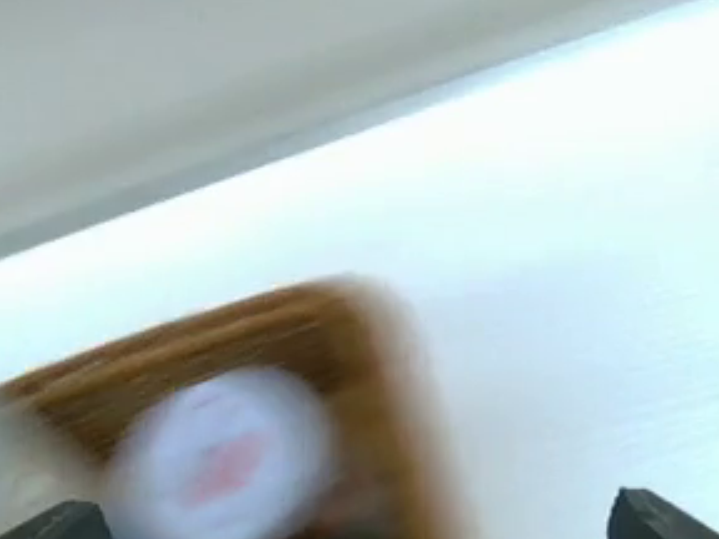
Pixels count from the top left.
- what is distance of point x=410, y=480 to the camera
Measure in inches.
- Around 12.8 in.
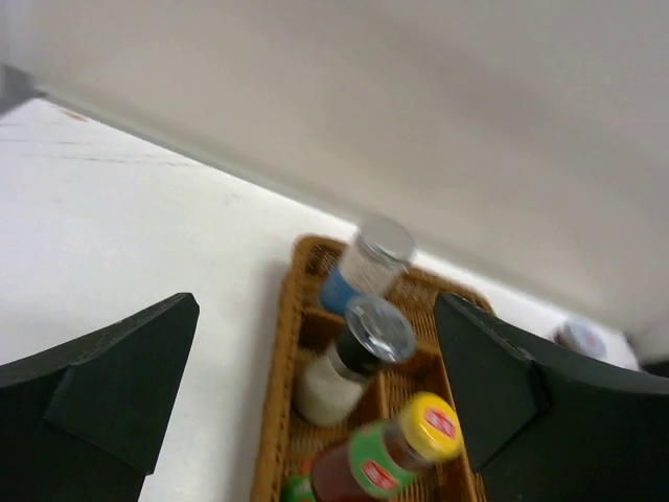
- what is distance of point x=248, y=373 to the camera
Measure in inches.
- Around 16.1 in.
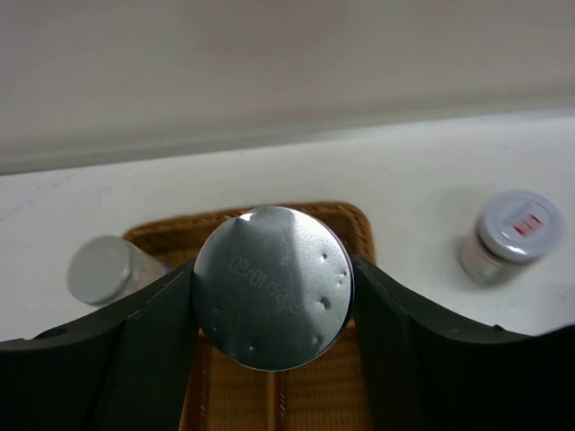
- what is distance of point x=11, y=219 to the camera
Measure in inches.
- Around 21.4 in.
